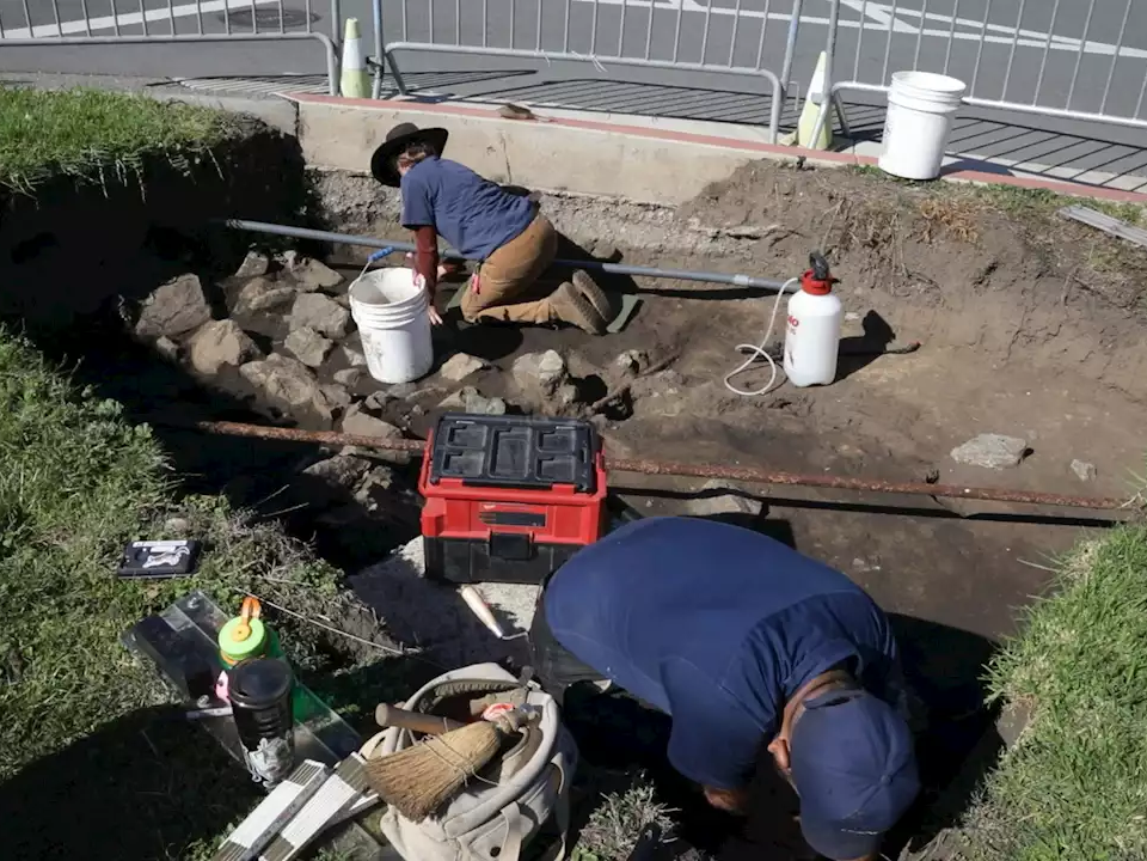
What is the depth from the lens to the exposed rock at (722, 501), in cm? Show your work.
Opposite edges: (687, 502), (764, 504)
Real size across the line of sight ~ 36.1 cm
Size in pixels = sqrt((764 - 687)**2 + (504 - 502)**2) = 77 px
Focal length ~ 1070 px
Depth = focal length * real size / size in pixels = 1070 * 36.1 / 77 = 501.6 cm
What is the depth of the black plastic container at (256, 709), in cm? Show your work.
Opposite edges: (254, 658), (254, 750)
Real size across the line of sight ~ 24.5 cm
Size in pixels = 750 - 658 = 92 px
Depth = focal length * real size / size in pixels = 1070 * 24.5 / 92 = 284.9 cm
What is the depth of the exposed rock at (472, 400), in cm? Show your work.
Opposite edges: (439, 402), (506, 411)
Real size across the line of sight ~ 35.1 cm
Size in pixels = sqrt((506 - 439)**2 + (411 - 402)**2) = 68 px
Depth = focal length * real size / size in pixels = 1070 * 35.1 / 68 = 552.3 cm
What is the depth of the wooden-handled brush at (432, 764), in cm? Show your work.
Opposite edges: (368, 784), (501, 735)
Real size across the line of sight ~ 34.9 cm
Size in pixels = sqrt((501 - 368)**2 + (784 - 735)**2) = 142 px
Depth = focal length * real size / size in pixels = 1070 * 34.9 / 142 = 263.0 cm
